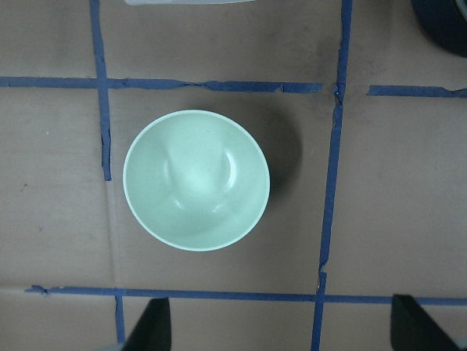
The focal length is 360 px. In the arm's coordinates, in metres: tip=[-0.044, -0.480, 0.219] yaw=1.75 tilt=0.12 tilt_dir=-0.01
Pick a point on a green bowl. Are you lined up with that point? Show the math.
Green bowl: at (197, 173)
Where the gripper would land: (270, 196)
Error right in the picture ≈ -0.075 m
Error up in the picture ≈ 0.012 m
Picture right, in the arm's axes = (cos(yaw), sin(yaw)) = (cos(1.75), sin(1.75)) = (-0.178, 0.984)
Picture up, in the arm's axes = (-sin(yaw), cos(yaw)) = (-0.984, -0.178)
Move = error right * picture right + error up * picture up = -0.075 * (-0.178, 0.984) + 0.012 * (-0.984, -0.178) = (0.002, -0.076) m
Target = tip + move = (-0.044, -0.480) + (0.002, -0.076) = (-0.042, -0.556) m
Distance to move = sqrt(0.002^2 + (-0.076)^2) = 0.076 m
Lined up (within 0.02 m)? 0.076 >= 0.02, so no
